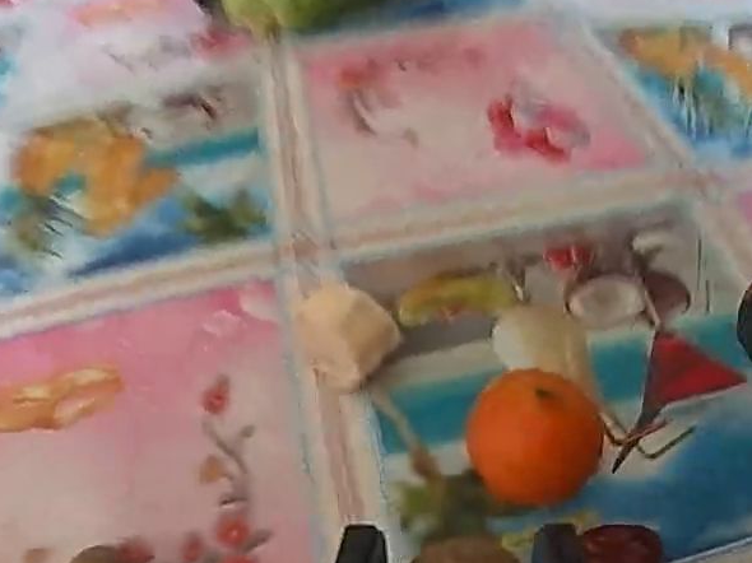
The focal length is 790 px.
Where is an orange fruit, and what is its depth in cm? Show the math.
Location: (535, 432)
Endpoints: (495, 378), (572, 495)
Apparent span = sqrt((572 - 495)^2 + (495 - 378)^2) = 140 px
Actual span ≈ 3.3 cm
Depth = focal length * actual span / apparent span = 790 * 3.3 / 140 = 18.6 cm
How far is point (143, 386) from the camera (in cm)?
22.5
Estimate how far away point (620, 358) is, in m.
0.228
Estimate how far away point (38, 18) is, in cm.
41.2
